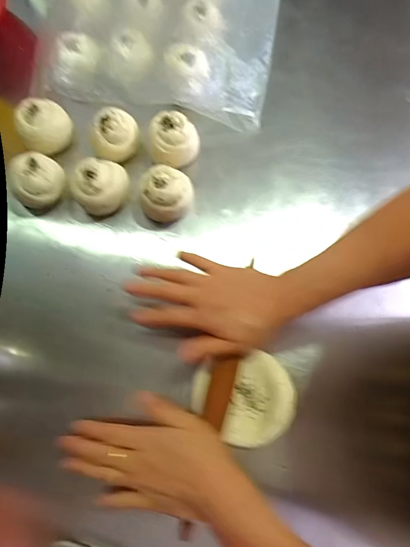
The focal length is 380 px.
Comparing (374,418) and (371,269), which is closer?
(371,269)

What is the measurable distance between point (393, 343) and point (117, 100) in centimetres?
50.0

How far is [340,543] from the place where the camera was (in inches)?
21.68

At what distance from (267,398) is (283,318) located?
4.00 inches

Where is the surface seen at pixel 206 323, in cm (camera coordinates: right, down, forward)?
(0.1, 5.2, 39.6)

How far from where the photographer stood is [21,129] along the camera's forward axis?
1.623ft

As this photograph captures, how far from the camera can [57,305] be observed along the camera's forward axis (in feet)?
2.274

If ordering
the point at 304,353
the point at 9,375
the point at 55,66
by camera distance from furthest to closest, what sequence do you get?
1. the point at 9,375
2. the point at 55,66
3. the point at 304,353

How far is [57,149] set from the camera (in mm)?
524

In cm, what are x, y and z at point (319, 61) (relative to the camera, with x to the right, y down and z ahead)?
(17.3, -32.1, 58.4)

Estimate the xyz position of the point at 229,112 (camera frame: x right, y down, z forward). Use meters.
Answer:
(0.033, -0.218, 0.519)

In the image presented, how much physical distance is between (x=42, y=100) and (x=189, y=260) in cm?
29.9

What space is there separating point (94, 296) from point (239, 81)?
44.1cm

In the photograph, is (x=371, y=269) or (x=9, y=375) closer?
(x=371, y=269)

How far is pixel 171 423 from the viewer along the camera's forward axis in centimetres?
37.5

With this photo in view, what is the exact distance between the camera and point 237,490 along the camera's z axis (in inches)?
12.91

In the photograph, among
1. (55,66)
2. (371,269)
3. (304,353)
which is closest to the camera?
(371,269)

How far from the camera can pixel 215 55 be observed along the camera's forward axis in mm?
530

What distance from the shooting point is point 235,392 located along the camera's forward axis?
0.429 m

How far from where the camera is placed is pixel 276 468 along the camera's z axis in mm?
510

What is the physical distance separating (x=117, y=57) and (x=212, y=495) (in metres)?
0.538

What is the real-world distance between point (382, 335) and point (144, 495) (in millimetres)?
365

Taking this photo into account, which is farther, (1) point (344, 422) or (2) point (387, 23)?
(2) point (387, 23)
